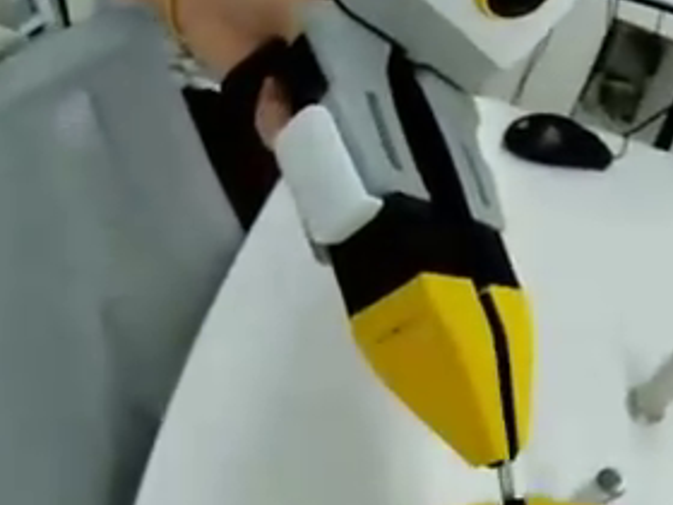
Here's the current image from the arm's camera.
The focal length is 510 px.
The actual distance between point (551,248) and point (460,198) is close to 8.9 inches.
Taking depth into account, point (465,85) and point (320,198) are 3.5 inches apart.
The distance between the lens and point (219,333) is 10.8 inches.
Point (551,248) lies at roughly 13.5 inches from the camera.
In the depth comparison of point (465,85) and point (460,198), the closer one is point (460,198).
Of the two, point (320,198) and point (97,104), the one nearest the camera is point (320,198).
